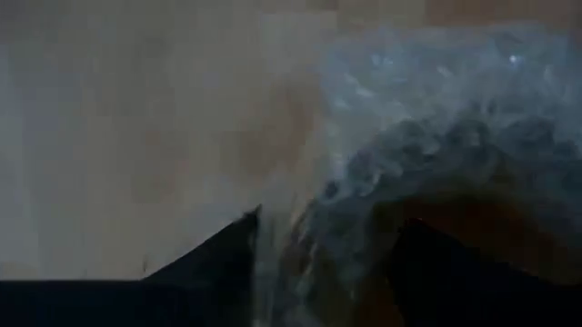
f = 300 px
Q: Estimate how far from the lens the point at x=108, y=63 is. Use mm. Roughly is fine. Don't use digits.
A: One hundred forty-nine millimetres
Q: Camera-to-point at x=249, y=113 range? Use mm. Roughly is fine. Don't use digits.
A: One hundred fifty-two millimetres
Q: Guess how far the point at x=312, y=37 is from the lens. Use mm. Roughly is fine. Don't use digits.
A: One hundred forty-five millimetres
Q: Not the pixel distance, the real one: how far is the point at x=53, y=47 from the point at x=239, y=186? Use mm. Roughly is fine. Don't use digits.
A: One hundred nineteen millimetres
